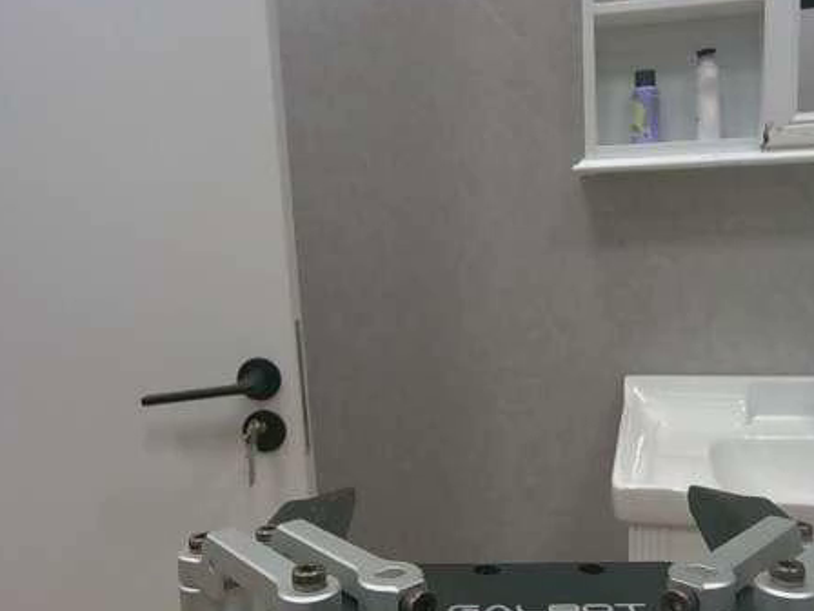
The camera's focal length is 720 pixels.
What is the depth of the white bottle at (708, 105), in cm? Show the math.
Real size ~ 14.4 cm
Opposite edges: (708, 48), (708, 139)
Size in pixels = 139 - 48 = 91 px
Distance = focal length * real size / size in pixels = 720 * 14.4 / 91 = 113.9 cm
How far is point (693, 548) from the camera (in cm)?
90.9
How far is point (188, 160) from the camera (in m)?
0.836
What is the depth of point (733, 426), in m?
1.223
